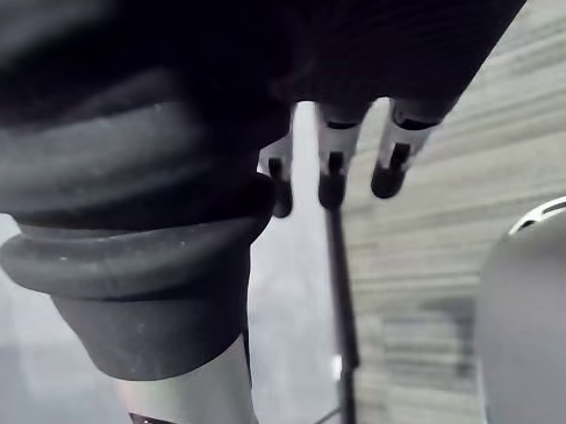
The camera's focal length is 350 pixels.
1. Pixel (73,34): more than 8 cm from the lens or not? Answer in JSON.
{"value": false}
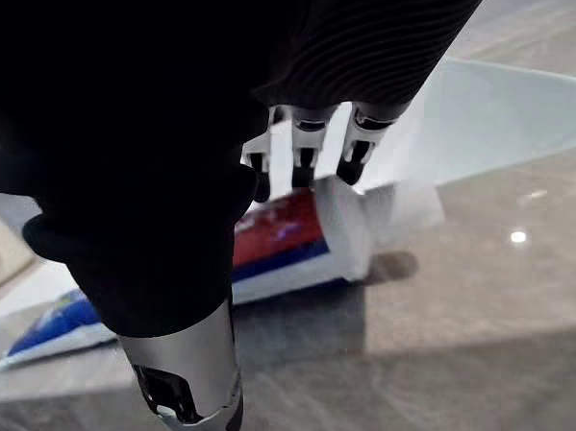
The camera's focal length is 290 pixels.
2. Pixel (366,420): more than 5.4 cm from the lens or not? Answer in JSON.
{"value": true}
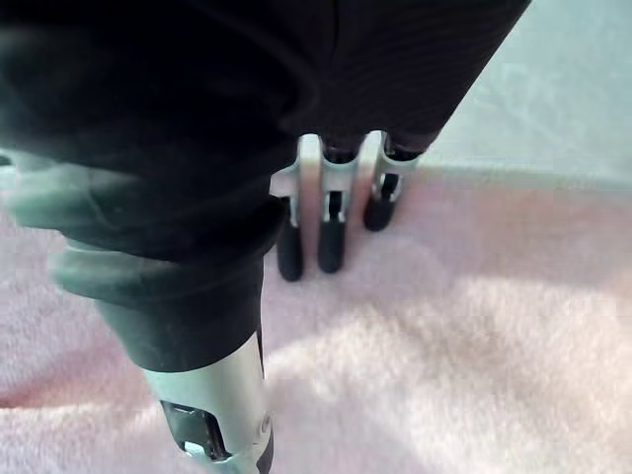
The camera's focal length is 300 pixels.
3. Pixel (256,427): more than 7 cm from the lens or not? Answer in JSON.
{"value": true}
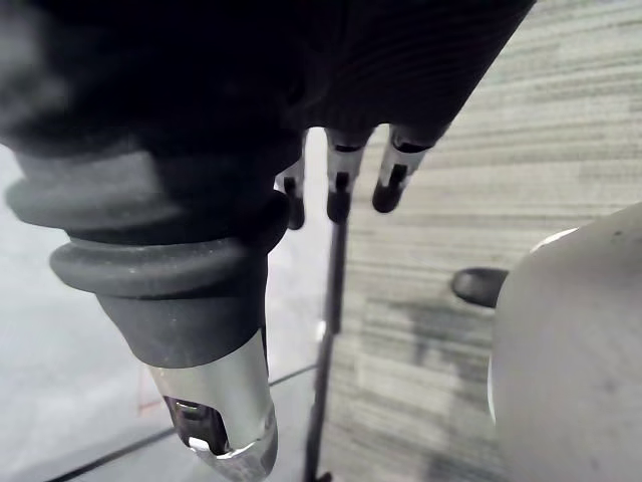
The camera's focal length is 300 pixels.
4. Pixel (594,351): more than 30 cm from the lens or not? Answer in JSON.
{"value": false}
